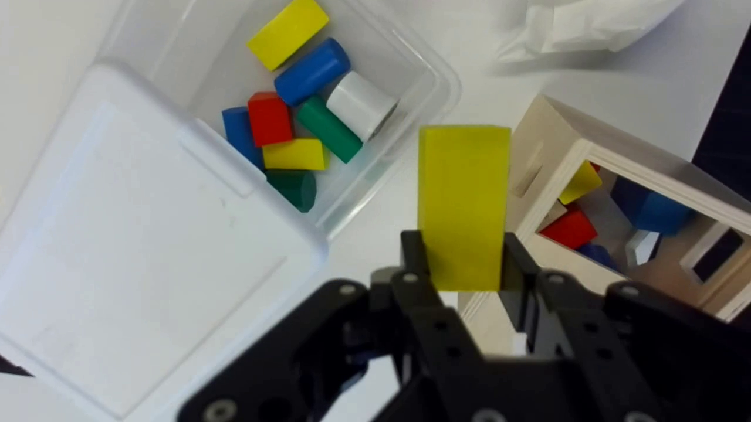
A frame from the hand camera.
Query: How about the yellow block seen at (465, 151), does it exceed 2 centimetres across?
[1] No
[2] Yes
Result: 2
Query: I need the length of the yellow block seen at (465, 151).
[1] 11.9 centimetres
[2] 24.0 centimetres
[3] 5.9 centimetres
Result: 3
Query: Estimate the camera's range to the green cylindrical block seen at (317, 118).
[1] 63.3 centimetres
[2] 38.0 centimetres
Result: 2
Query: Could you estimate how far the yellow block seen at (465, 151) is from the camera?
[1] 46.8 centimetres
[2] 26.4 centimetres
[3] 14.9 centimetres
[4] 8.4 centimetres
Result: 3
